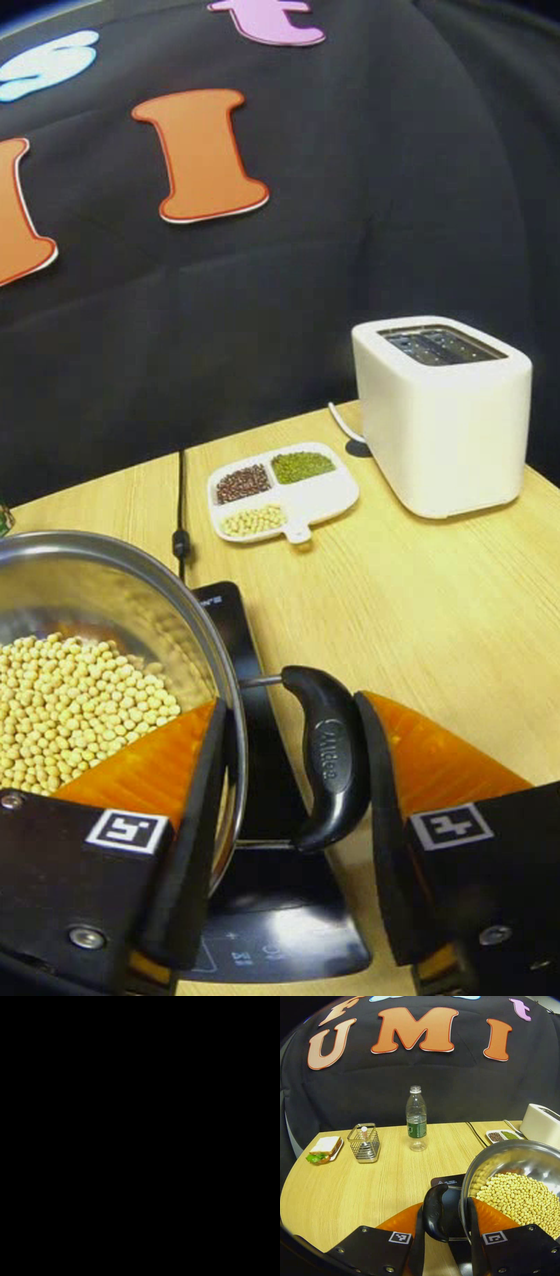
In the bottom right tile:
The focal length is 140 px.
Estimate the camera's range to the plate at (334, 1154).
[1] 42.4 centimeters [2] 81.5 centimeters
[1]
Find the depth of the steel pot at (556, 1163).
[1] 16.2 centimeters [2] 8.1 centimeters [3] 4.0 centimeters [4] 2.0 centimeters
[1]
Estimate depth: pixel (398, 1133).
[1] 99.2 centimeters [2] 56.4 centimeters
[2]
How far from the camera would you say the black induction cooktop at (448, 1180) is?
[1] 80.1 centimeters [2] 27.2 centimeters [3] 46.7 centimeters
[2]
